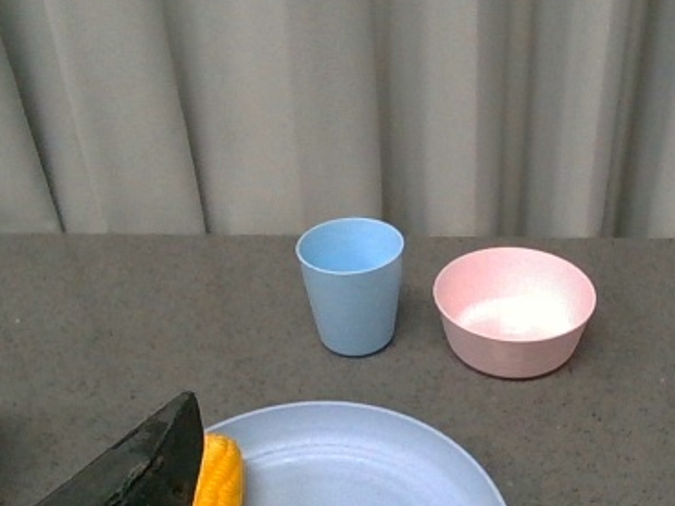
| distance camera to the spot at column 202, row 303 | 63.1 centimeters |
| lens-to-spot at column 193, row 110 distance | 68.0 centimeters |
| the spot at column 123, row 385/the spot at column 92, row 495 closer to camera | the spot at column 92, row 495 |
